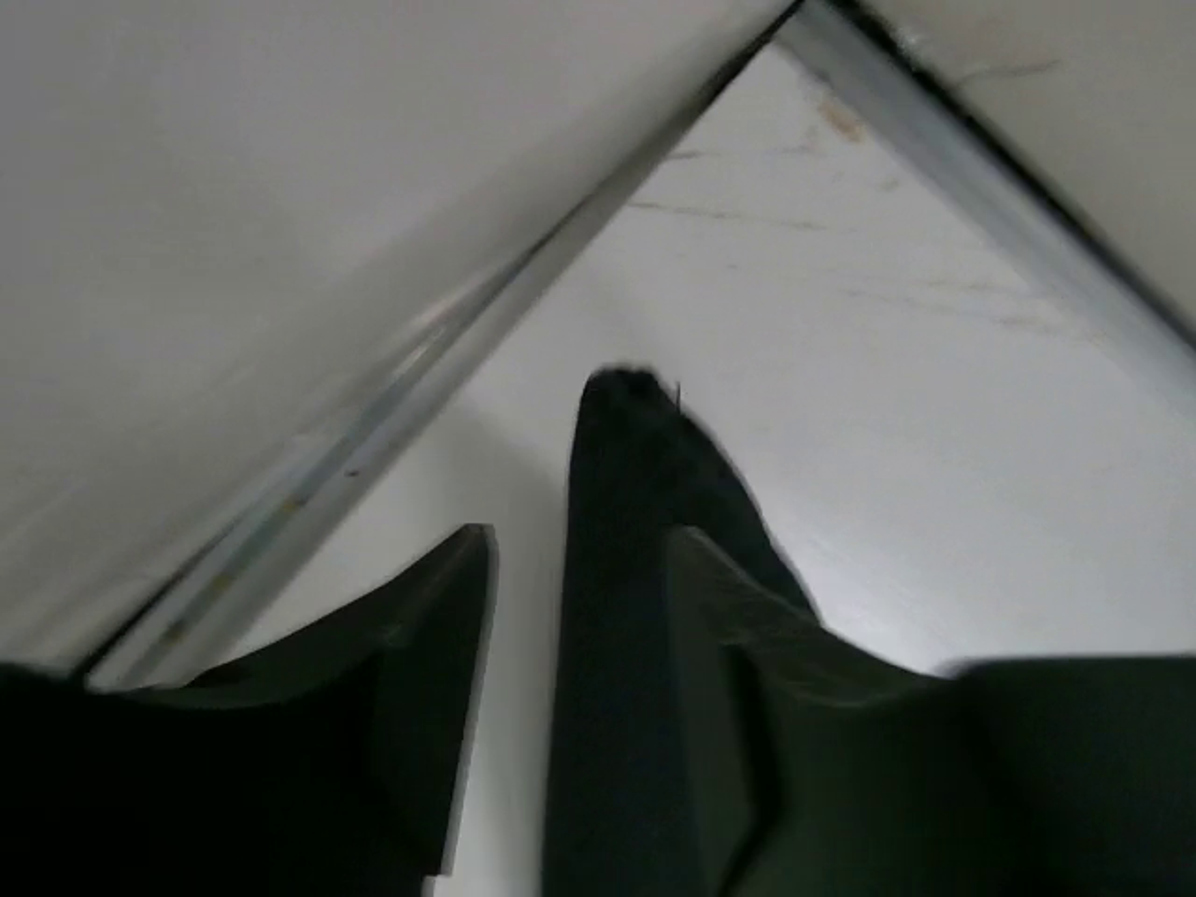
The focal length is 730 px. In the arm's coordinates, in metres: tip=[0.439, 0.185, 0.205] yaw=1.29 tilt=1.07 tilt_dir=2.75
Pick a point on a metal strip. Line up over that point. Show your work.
Metal strip: at (935, 131)
Spot straight below the gripper: (510, 563)
Gap right in the picture ~ 0.235 m
Gap up in the picture ~ 0.242 m
Picture right, in the arm's axes = (cos(yaw), sin(yaw)) = (cos(1.29), sin(1.29)) = (0.277, 0.961)
Picture up, in the arm's axes = (-sin(yaw), cos(yaw)) = (-0.961, 0.277)
Move = gap right * picture right + gap up * picture up = 0.235 * (0.277, 0.961) + 0.242 * (-0.961, 0.277) = (-0.167, 0.293) m
Target = tip + move = (0.439, 0.185) + (-0.167, 0.293) = (0.272, 0.478) m
Distance to move = sqrt((-0.167)**2 + 0.293**2) = 0.337 m
Already lined up (within 0.02 m)? 0.337 >= 0.02, so no
